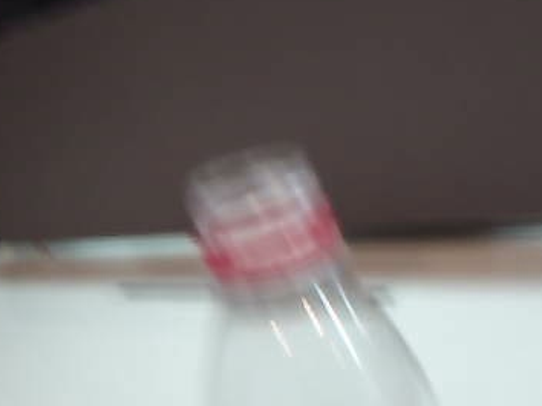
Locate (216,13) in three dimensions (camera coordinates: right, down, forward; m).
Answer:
(-0.060, -0.208, 0.764)

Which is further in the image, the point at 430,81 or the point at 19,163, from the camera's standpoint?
the point at 19,163

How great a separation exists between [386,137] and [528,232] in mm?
173

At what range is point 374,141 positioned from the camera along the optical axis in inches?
28.64

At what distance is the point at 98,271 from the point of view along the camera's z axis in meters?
0.947

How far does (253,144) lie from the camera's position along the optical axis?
807mm

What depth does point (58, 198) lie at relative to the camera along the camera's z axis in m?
1.015

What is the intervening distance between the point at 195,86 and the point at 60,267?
0.382 meters

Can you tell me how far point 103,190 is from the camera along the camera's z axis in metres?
0.962

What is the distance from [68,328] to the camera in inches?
29.92

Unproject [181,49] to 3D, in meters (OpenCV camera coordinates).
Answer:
(-0.104, -0.177, 0.805)

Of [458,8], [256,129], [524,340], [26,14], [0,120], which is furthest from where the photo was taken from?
[26,14]

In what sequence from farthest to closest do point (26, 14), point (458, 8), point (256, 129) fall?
point (26, 14)
point (256, 129)
point (458, 8)

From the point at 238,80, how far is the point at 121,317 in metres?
0.293

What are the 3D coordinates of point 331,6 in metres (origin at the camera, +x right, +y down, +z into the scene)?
(0.060, -0.195, 0.695)

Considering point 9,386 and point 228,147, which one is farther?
point 228,147

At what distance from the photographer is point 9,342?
765 mm

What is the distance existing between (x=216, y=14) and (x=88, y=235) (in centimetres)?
41.5

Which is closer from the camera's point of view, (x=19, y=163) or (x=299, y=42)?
(x=299, y=42)

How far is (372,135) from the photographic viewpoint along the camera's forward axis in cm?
72.6

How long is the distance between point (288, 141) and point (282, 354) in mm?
645

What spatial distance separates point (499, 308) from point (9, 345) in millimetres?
510

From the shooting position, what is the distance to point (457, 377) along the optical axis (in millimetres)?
484
